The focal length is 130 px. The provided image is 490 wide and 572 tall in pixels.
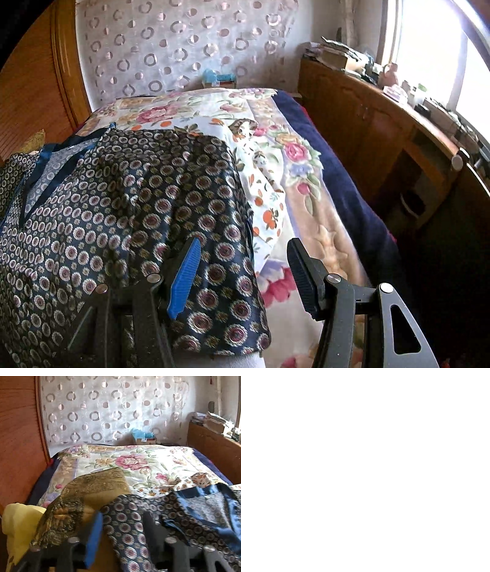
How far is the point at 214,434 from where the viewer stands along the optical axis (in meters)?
1.425

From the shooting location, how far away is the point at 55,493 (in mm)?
630

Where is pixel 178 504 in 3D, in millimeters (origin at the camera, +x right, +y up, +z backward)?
(130, -66, -268)

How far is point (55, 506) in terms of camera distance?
234mm

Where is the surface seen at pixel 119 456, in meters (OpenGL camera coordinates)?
(-0.013, 0.147, -1.130)

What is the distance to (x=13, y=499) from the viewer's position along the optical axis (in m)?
0.508

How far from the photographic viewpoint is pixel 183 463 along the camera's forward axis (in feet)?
3.438

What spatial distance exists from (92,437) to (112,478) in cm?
174.6

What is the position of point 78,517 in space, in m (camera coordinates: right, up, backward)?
(-0.073, -0.073, -0.211)

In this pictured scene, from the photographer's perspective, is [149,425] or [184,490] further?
[149,425]

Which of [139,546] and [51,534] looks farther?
[51,534]

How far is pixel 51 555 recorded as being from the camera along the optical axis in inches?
2.33

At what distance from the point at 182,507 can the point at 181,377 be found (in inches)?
86.76

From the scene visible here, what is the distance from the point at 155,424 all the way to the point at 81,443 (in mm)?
1171

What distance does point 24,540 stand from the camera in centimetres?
24.1

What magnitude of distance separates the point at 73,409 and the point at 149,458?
4.364ft

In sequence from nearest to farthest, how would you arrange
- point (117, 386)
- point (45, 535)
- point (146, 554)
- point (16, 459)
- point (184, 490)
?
point (146, 554)
point (45, 535)
point (184, 490)
point (16, 459)
point (117, 386)

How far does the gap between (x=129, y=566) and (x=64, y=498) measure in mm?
186

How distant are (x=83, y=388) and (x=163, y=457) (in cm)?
143.5

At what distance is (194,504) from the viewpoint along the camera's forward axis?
297 mm

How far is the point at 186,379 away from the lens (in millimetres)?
1528

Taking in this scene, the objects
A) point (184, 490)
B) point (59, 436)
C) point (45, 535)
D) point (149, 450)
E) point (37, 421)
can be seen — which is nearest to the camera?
point (45, 535)
